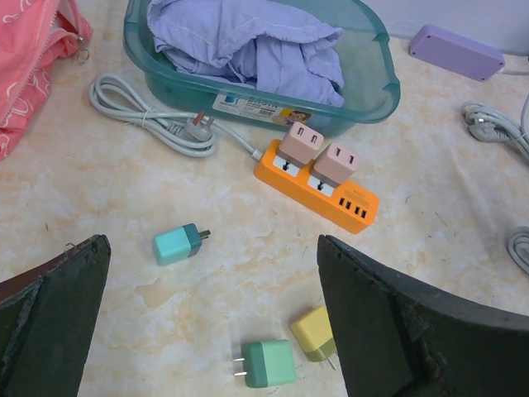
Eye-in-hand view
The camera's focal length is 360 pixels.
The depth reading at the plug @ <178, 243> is 0.361 m.
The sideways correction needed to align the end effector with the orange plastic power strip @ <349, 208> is 0.168 m right.
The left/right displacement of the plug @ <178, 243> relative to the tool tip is 0.034 m left.
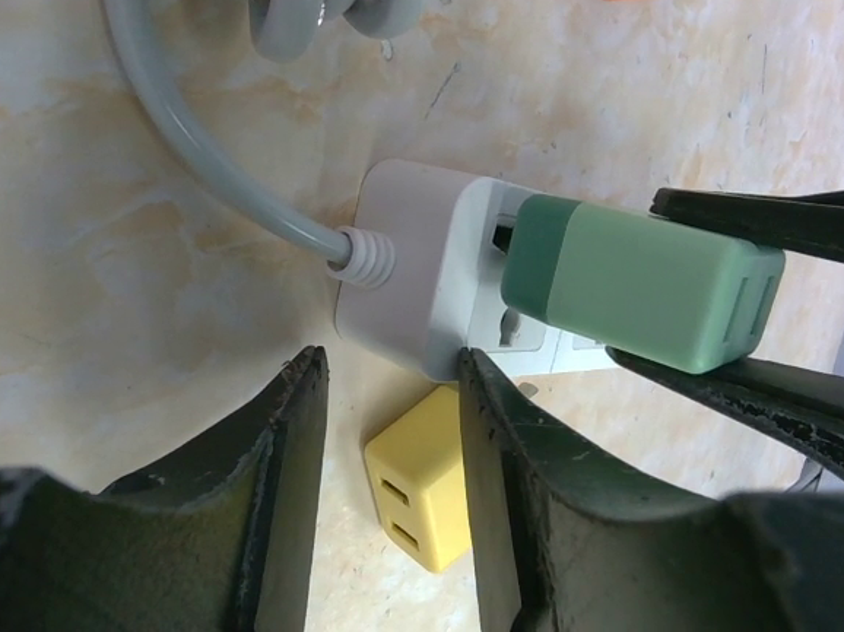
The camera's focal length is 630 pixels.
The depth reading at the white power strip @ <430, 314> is 0.140 m.
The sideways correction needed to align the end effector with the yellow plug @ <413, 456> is 0.006 m right.
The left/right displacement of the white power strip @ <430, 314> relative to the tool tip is 0.008 m right.
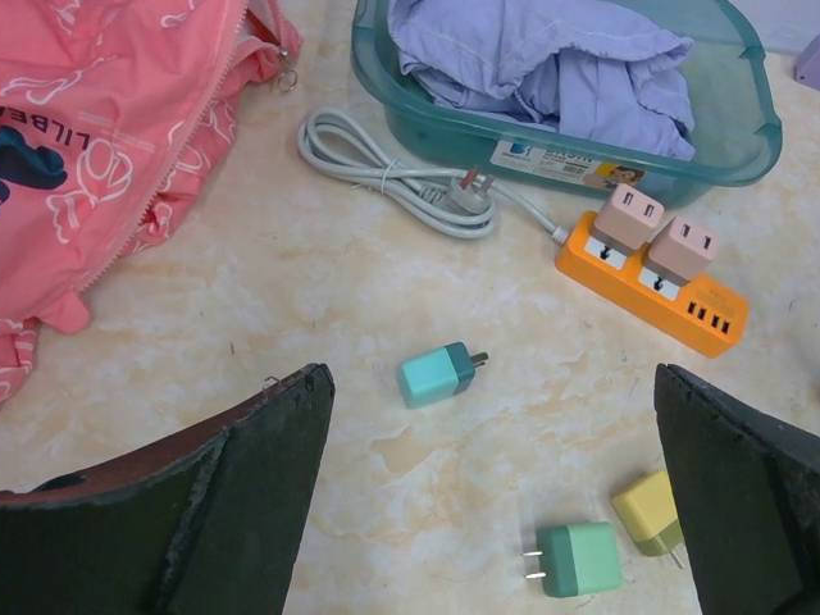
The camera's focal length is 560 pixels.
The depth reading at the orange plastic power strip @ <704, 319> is 0.438 m.
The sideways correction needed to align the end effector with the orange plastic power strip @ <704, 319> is 0.167 m right.
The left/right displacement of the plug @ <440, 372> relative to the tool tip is 0.034 m left.
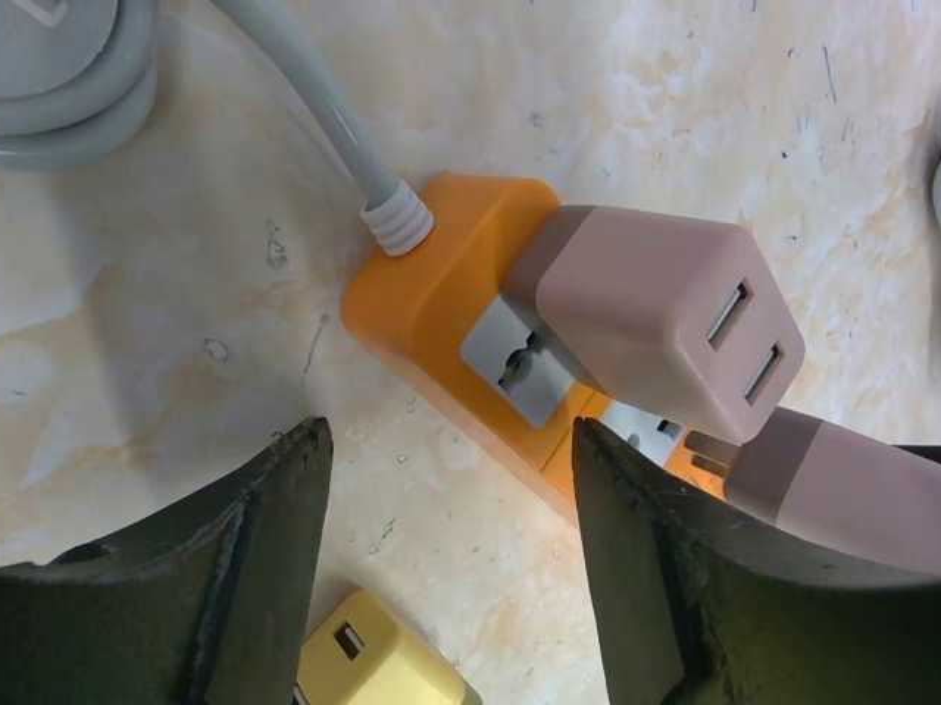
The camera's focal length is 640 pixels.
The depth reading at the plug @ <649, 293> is 0.104 m.
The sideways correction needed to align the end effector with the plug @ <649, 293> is 0.033 m right.
